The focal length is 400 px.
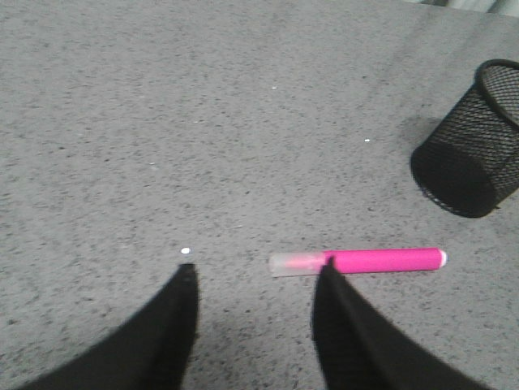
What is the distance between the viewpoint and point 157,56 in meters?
0.362

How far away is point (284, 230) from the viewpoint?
0.284m

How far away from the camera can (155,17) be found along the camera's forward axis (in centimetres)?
39.6

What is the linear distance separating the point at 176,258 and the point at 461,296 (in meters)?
0.202

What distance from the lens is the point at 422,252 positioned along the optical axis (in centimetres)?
28.5

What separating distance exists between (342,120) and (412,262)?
0.490ft

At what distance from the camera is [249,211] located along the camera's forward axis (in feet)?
0.941

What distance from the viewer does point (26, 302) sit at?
21.6 centimetres

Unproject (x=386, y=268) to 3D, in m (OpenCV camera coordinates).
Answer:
(0.087, 0.062, 0.276)

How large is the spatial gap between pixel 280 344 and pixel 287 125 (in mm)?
184

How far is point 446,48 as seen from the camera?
1.671ft

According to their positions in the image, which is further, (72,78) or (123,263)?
(72,78)

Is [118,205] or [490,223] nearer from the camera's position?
[118,205]

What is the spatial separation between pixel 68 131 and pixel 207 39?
0.559ft

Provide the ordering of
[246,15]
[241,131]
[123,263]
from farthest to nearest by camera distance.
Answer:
1. [246,15]
2. [241,131]
3. [123,263]

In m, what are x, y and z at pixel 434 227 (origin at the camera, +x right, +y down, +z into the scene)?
(0.140, 0.039, 0.321)

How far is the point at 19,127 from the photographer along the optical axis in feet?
0.923
